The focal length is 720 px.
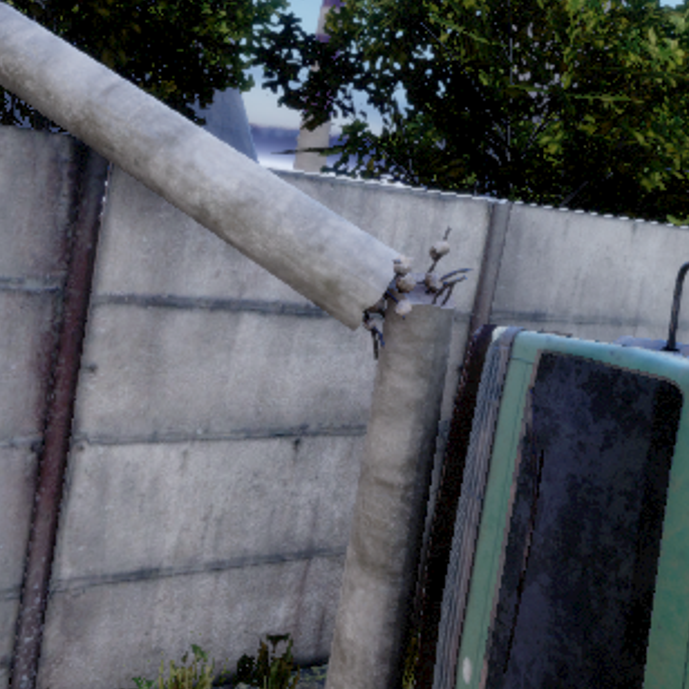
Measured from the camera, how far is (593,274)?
6087mm

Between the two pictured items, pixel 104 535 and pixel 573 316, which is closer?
pixel 104 535

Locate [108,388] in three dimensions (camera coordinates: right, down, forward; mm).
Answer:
(-1440, 213, 4775)

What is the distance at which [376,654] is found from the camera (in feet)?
14.1

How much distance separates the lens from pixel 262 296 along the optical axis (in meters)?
4.94

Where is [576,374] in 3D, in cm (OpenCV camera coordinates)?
(97, 11, 298)

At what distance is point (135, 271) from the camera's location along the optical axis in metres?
4.57

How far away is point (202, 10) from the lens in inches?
413

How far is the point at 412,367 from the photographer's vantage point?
3962 mm

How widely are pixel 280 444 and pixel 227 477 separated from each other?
0.41 metres

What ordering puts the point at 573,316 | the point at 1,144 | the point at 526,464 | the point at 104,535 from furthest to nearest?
1. the point at 573,316
2. the point at 104,535
3. the point at 1,144
4. the point at 526,464

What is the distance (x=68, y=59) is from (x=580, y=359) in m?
3.15

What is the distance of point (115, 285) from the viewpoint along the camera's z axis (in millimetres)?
4561

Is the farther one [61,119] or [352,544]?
[352,544]

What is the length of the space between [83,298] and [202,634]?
255 centimetres

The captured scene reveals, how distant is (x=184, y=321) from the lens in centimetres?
480

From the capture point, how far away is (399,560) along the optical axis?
4198mm

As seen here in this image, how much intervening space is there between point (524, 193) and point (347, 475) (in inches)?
176

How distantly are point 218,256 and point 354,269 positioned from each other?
1.23 m

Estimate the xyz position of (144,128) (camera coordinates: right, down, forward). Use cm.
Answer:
(-108, -120, 387)

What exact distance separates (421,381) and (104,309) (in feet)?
6.64

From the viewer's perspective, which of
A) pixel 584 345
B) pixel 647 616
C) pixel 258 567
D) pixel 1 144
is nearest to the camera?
pixel 584 345

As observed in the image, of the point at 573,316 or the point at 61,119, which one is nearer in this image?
the point at 61,119
